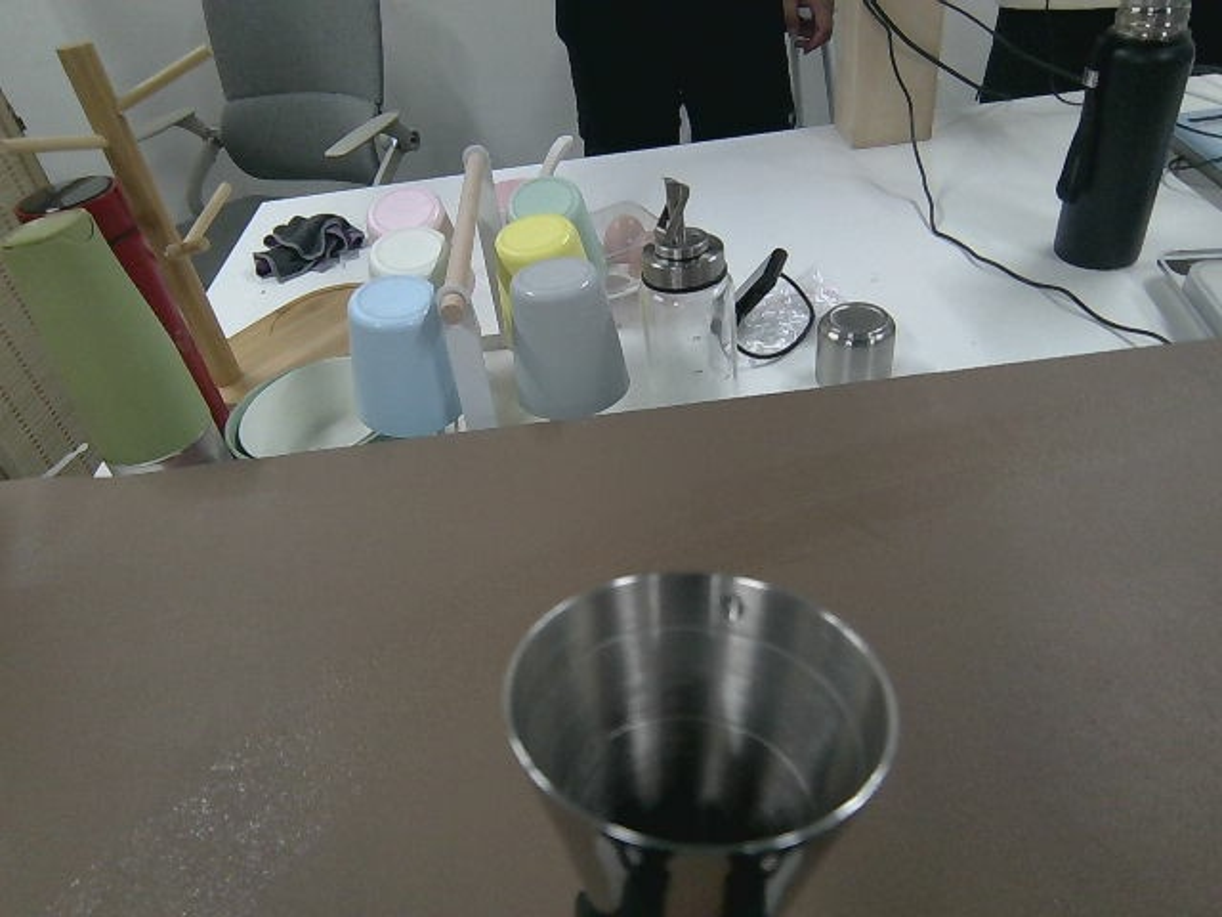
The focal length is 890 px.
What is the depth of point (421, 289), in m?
0.54
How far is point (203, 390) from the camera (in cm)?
65.1
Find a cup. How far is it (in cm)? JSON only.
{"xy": [569, 371], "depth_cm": 54.0}
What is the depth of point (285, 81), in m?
1.79
